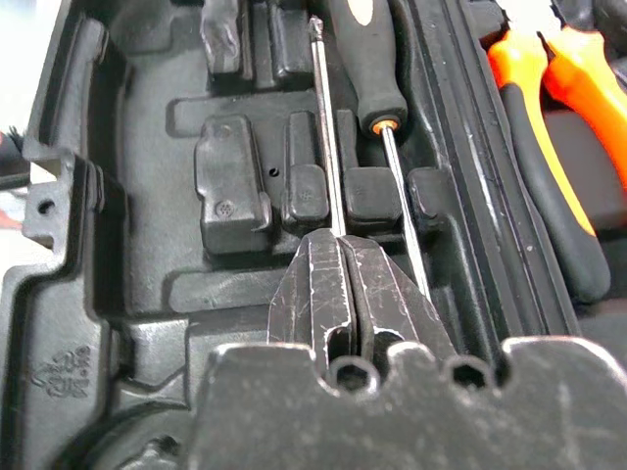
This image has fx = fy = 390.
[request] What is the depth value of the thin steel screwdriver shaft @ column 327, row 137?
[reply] 5.4 inches.
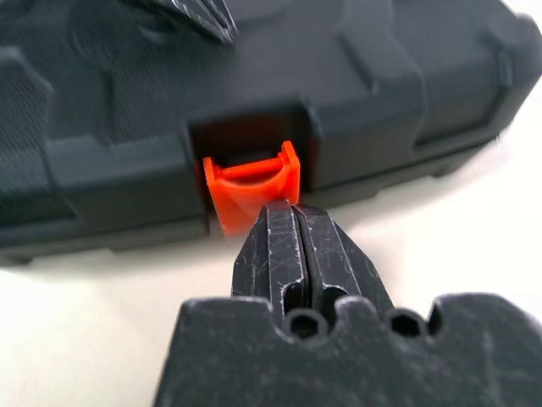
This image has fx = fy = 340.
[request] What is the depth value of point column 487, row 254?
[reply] 5.2 inches.
